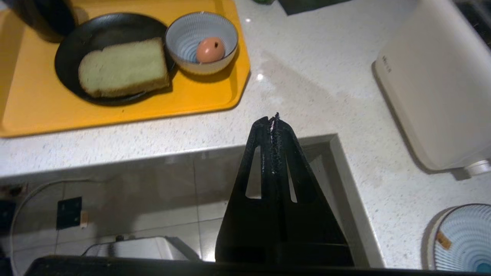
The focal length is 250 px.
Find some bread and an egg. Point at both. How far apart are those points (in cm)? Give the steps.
Bread: at (124, 67), depth ~ 39.8 cm
Egg: at (210, 49), depth ~ 40.7 cm
Difference across the image ~ 14.1 cm
Depth difference = 40.7 - 39.8 = 0.9 cm
Straight-line distance = sqrt(difference across the image**2 + depth difference**2) = sqrt(14.1**2 + 0.9**2) = 14.1 cm
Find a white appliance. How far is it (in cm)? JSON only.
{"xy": [437, 84], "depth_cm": 33.4}
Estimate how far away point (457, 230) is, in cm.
34.7
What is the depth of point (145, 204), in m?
1.148
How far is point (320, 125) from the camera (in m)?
0.419
